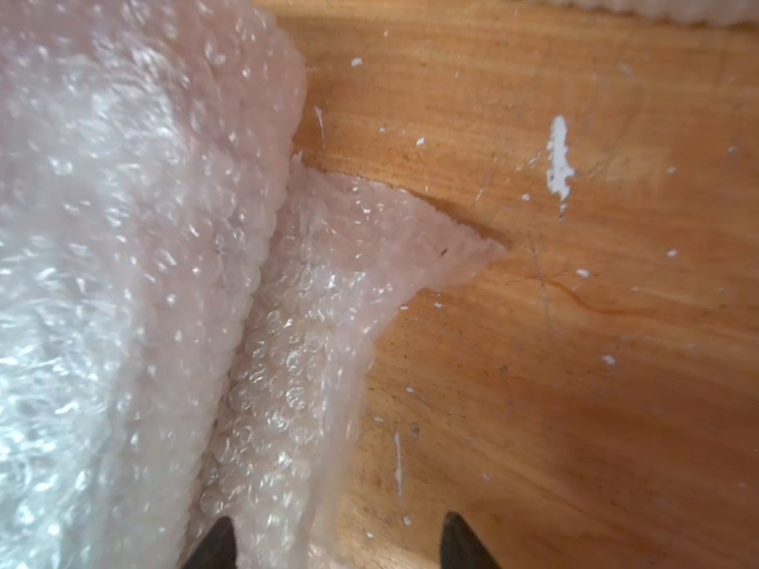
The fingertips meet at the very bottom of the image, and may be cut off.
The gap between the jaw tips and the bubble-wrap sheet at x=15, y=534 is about 8.2 cm.
